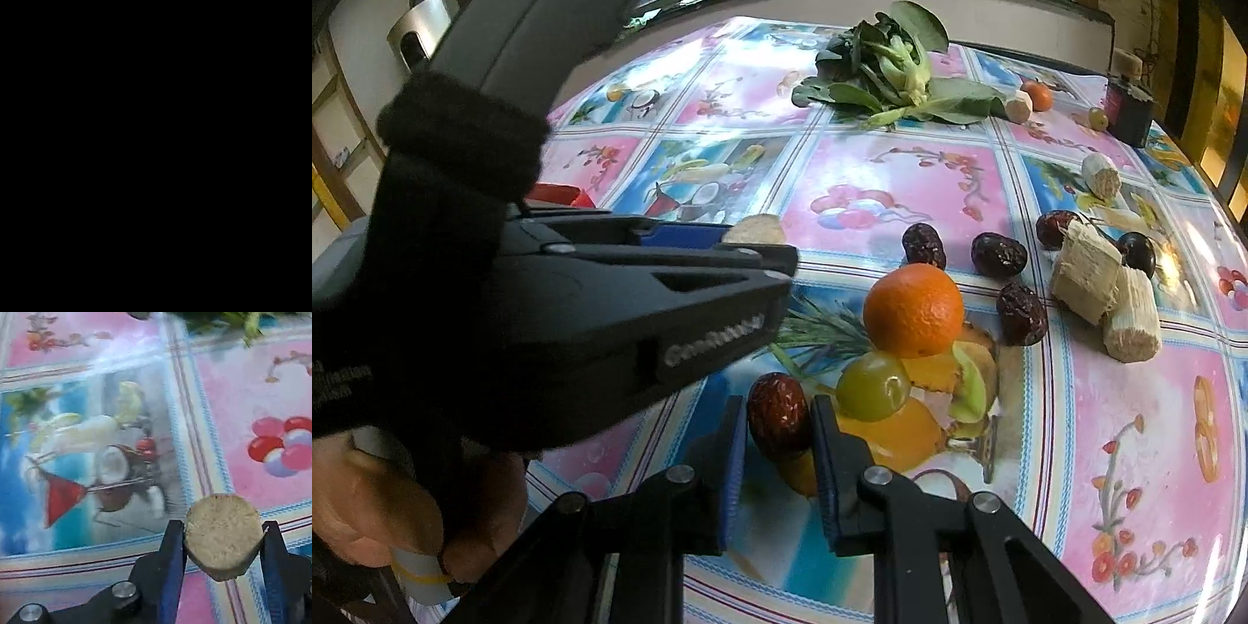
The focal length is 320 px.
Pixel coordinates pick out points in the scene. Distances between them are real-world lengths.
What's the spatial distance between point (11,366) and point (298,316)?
22 cm
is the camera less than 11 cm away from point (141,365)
No
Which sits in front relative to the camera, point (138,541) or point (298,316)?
Point (138,541)
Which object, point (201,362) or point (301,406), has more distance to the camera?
Point (201,362)
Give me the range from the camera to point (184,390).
18 cm
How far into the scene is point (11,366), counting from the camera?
21 cm
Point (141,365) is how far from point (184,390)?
4 cm
